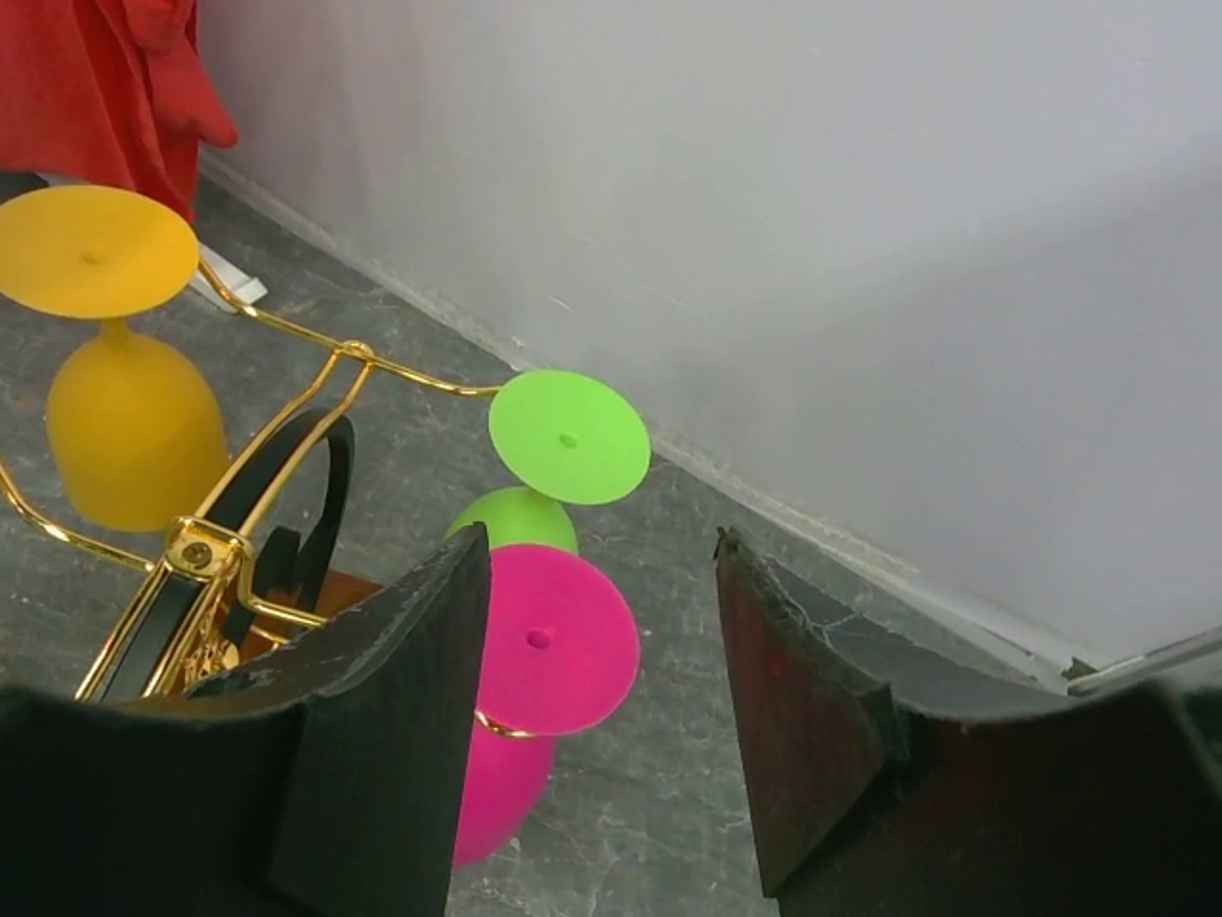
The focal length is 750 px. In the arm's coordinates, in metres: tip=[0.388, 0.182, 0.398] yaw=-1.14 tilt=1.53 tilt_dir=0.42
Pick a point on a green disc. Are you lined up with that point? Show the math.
Green disc: at (566, 430)
Spot straight below the gripper: (406, 857)
Error right in the image ≈ 0.023 m
Error up in the image ≈ 0.137 m
Image right, in the arm's axes = (cos(yaw), sin(yaw)) = (cos(-1.14), sin(-1.14)) = (0.418, -0.909)
Image up, in the arm's axes = (-sin(yaw), cos(yaw)) = (0.909, 0.418)
Move = error right · image right + error up · image up = 0.023 · (0.418, -0.909) + 0.137 · (0.909, 0.418) = (0.134, 0.036) m
Target = tip + move = (0.388, 0.182) + (0.134, 0.036) = (0.522, 0.218) m
Length of the move = √(0.134² + 0.036²) = 0.139 m
Lined up (within 0.02 m)? 0.139 ≥ 0.02, so no
